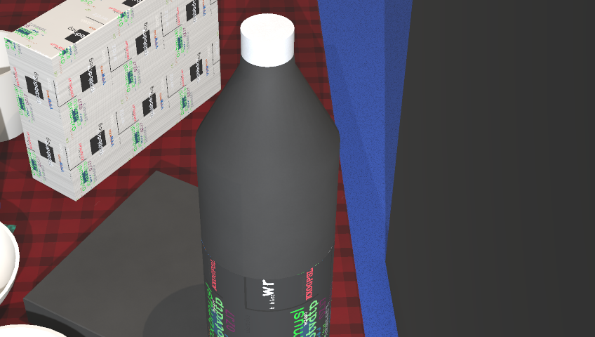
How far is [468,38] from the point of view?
104.1 cm

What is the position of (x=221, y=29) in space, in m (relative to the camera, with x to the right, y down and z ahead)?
(-0.086, -0.157, 1.124)

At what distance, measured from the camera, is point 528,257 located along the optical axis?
840mm

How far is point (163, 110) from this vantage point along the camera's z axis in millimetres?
962

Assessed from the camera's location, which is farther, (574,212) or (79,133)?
(79,133)

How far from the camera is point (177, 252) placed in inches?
32.06

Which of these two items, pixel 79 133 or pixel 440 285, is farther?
pixel 440 285

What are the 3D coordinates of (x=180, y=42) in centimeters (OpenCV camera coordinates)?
(-11.0, -11.9, 94.2)

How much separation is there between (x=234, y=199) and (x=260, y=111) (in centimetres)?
5.7

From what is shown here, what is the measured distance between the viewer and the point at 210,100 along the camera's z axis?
3.353 feet

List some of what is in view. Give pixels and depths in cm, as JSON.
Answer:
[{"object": "bottle", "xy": [267, 194], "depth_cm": 57.5}]

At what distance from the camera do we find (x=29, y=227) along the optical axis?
875 mm

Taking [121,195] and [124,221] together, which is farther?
[121,195]

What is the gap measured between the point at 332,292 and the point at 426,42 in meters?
0.538

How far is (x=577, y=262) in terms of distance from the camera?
718mm

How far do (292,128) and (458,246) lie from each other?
1.927 ft

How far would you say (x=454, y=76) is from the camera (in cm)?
111.4

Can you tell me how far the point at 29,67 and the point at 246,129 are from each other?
330 millimetres
